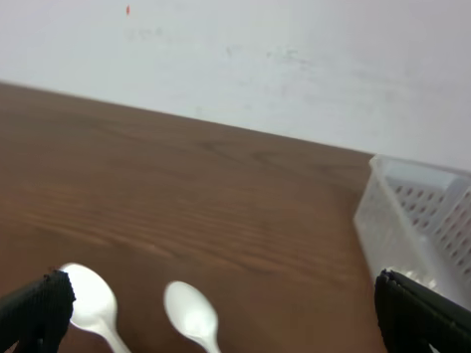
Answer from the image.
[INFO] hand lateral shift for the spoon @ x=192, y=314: 0.022 metres left
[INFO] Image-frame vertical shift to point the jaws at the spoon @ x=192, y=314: down
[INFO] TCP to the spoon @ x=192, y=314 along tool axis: 0.117 metres
